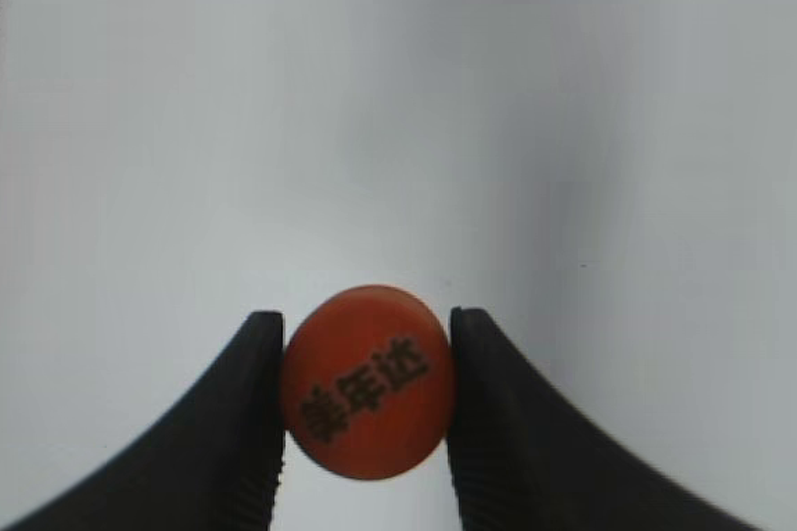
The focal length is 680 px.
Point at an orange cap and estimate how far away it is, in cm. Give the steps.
Location: (368, 387)
Opposite edges: (367, 286), (367, 479)
Size in pixels = 479 - 286 = 193 px
Real size ≈ 3.0 cm
Distance from the camera = focal length * real size / size in pixels = 680 * 3.0 / 193 = 10.6 cm
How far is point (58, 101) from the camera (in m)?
0.270
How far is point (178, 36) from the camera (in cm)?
26.8
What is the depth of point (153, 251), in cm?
27.3
